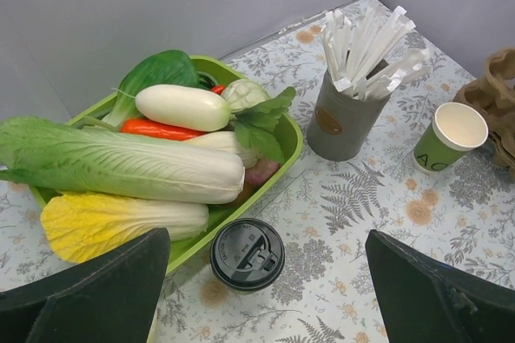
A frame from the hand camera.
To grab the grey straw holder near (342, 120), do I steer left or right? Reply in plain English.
Looks like right.
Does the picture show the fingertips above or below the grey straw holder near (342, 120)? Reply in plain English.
The fingertips appear below the grey straw holder near (342, 120) in the picture.
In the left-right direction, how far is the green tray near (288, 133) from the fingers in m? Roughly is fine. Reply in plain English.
Estimate: 0.03 metres right.
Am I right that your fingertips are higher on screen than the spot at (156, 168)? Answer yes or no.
No.
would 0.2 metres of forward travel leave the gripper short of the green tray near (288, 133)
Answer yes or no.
Yes.
